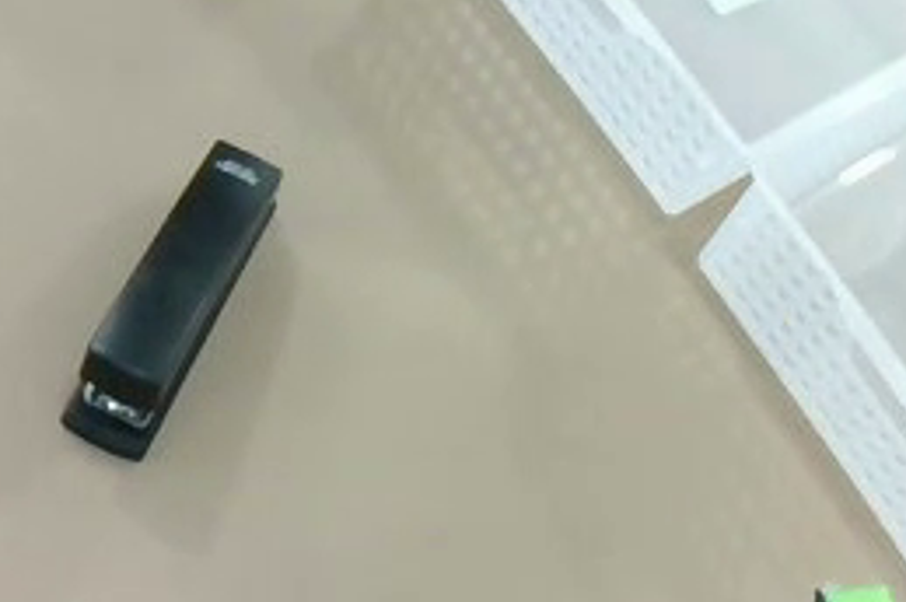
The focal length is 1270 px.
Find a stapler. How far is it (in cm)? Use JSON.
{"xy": [180, 302], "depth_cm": 42.0}
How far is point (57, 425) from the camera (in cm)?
44.5
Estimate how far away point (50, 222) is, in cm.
47.7
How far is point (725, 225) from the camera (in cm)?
50.6
